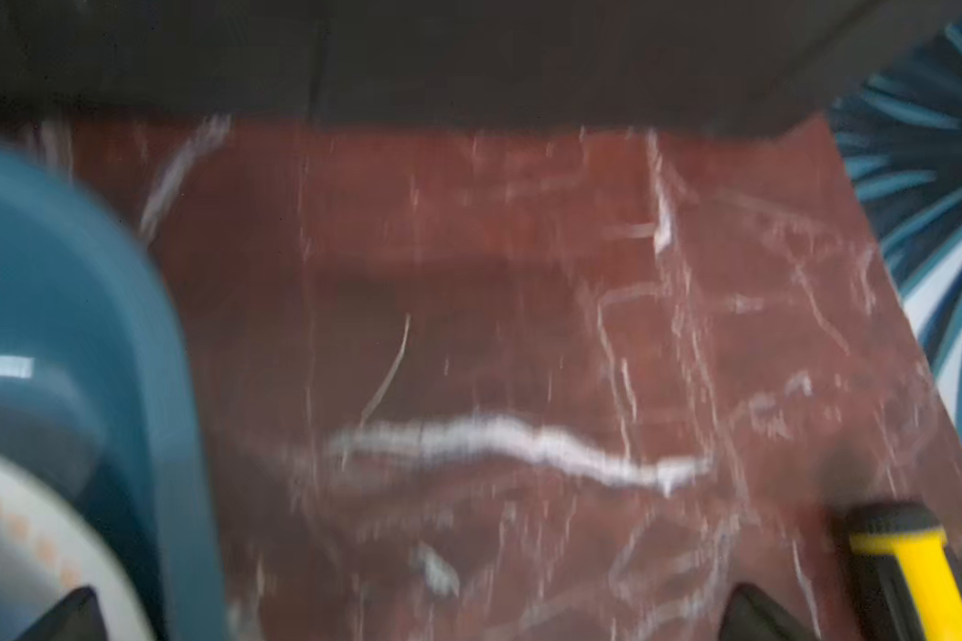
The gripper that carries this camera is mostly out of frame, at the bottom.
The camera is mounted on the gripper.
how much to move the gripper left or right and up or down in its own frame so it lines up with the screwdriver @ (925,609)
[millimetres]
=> right 155 mm, down 82 mm
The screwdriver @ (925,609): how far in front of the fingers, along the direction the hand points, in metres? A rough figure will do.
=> 0.06 m
